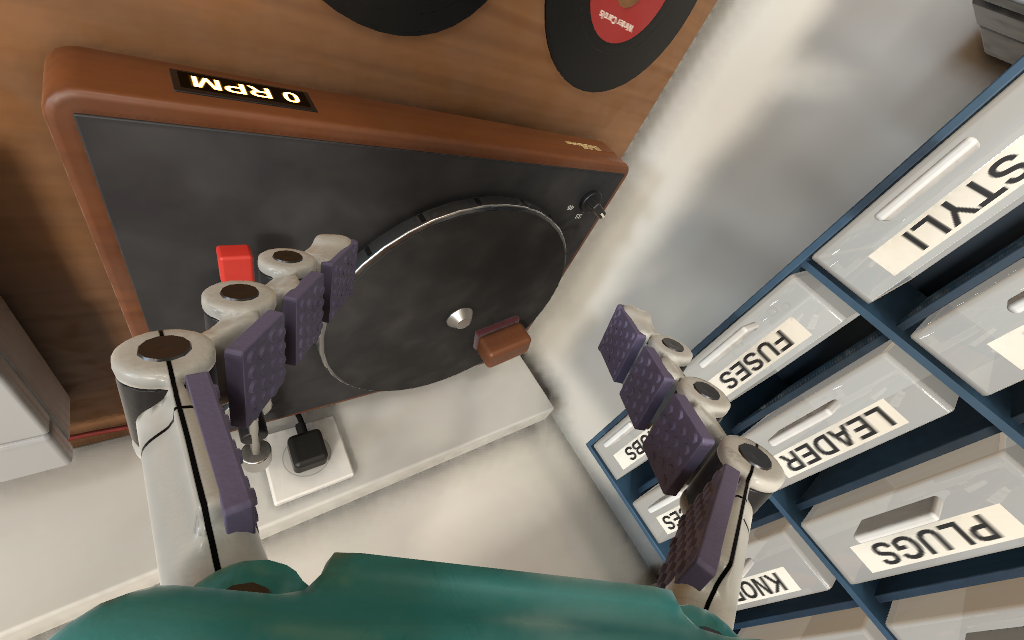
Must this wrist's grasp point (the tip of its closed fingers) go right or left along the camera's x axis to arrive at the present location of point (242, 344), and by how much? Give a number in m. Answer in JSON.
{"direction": "left", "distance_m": 0.047}

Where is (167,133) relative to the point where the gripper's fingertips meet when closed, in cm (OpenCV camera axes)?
(-16.1, -8.7, 4.5)

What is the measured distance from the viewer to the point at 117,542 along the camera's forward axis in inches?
14.25

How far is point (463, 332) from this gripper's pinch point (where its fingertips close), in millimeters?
312

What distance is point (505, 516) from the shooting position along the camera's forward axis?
1.870ft

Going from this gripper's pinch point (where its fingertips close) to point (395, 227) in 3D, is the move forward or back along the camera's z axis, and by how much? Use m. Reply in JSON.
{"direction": "forward", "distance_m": 0.157}

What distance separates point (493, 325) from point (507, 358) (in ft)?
0.142

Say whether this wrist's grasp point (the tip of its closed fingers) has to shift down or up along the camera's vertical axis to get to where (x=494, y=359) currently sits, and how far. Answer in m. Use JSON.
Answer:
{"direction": "down", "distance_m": 0.051}

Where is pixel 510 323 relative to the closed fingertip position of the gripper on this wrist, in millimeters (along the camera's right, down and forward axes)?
(7, 9, 334)

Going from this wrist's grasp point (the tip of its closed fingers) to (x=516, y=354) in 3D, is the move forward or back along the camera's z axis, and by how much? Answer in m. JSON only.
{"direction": "forward", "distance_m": 0.333}

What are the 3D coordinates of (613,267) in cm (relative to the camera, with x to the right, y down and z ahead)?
(14.6, -7.5, 56.7)

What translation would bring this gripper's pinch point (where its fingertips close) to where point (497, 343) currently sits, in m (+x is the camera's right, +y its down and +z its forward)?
(-0.008, 0.032, 0.313)

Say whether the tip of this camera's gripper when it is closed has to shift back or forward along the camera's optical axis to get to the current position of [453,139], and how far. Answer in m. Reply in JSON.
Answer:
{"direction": "forward", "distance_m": 0.135}

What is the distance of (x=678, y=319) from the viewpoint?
1.646 ft

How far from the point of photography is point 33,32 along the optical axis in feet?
0.623

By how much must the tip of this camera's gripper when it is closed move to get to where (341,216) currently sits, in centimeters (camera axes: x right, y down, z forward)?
(-11.2, -6.8, 13.1)

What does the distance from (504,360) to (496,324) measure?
0.146 feet

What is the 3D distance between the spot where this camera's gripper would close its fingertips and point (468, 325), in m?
0.304

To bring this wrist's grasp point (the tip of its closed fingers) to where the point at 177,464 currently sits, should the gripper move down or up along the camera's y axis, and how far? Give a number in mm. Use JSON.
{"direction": "down", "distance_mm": 27}

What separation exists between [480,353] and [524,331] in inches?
2.34
